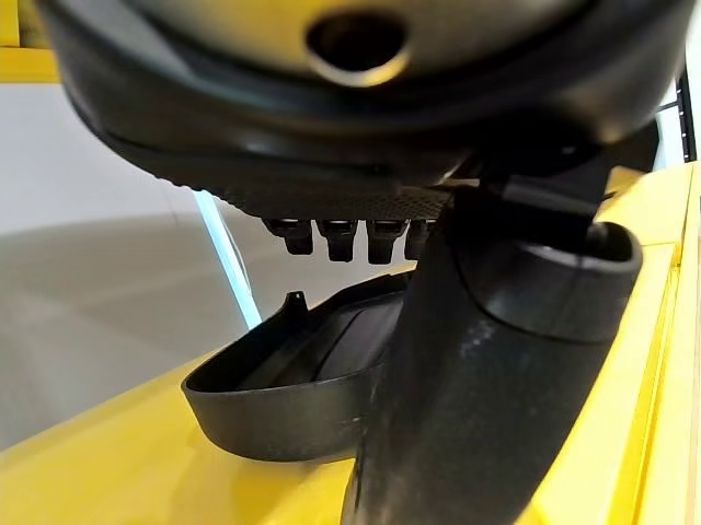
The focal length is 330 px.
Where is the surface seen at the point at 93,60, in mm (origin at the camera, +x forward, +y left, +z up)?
(46, 38, 31)

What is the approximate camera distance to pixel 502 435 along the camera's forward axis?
0.226 ft

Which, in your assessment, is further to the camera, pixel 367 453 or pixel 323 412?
pixel 323 412

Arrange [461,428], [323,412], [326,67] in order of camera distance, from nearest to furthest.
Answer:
[326,67] → [461,428] → [323,412]

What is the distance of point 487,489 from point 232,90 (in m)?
0.091

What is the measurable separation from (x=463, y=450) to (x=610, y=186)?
0.060 metres

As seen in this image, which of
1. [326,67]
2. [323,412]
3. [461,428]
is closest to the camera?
[326,67]

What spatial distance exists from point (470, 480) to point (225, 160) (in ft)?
0.272

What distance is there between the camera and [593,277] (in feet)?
0.185

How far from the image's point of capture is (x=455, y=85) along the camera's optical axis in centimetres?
5.1

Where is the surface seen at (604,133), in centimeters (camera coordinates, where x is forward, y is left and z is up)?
(5.3, -3.8, 2.3)

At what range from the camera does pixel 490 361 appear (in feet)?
0.212

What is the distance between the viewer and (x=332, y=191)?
7.5 cm

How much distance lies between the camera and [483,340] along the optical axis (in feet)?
0.209

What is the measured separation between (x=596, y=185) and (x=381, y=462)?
7.8 cm

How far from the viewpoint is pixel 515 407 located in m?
0.066

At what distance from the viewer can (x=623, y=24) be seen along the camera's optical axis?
41 mm

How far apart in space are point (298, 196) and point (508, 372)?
0.061 m

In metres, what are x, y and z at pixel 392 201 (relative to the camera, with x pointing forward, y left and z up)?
(0.082, -0.007, 0.019)

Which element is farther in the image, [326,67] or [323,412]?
[323,412]

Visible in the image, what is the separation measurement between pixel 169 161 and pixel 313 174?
0.026 meters

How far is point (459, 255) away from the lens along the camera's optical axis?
65 millimetres

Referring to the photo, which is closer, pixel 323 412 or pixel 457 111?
pixel 457 111
